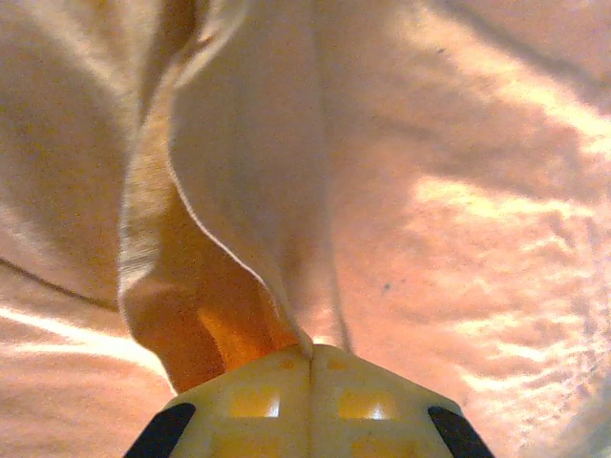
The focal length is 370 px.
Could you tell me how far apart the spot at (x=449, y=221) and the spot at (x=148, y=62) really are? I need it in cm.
Roughly 11.7 cm
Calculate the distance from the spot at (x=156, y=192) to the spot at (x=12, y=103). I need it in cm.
Roughly 3.4 cm
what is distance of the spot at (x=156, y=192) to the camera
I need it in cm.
Roughly 9.4 cm
